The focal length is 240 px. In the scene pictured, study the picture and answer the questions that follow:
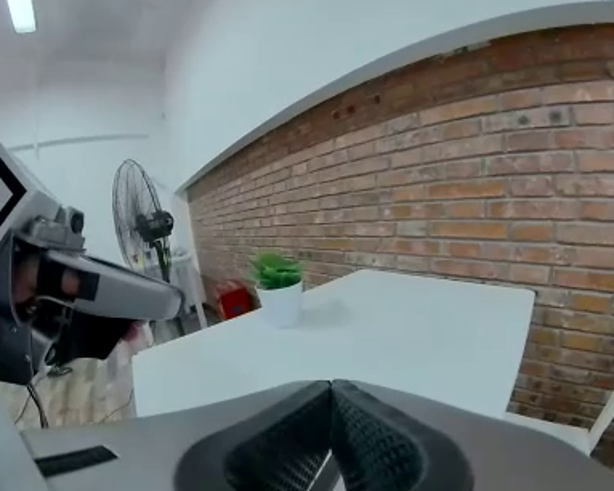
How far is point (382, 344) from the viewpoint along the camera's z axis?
0.403m

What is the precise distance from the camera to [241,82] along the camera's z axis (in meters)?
1.172

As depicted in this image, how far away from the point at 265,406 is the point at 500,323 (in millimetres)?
505

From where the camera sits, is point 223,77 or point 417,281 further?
point 223,77

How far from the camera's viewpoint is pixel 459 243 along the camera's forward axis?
642mm

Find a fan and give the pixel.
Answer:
[145, 222]

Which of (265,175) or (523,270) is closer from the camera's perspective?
(523,270)

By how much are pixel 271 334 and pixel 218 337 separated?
0.127m

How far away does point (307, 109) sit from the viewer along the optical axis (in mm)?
977

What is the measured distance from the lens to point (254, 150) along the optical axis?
1424mm

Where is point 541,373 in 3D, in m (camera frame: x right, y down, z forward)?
(0.680, 0.367, 0.469)

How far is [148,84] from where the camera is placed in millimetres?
2423

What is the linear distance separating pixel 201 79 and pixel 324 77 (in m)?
1.367

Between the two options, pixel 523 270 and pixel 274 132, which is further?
pixel 274 132

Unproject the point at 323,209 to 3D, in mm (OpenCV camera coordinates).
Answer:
(69, -160, 1066)

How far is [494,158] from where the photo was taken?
0.531 meters

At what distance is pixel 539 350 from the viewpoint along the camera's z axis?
1.560ft

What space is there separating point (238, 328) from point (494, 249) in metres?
0.713
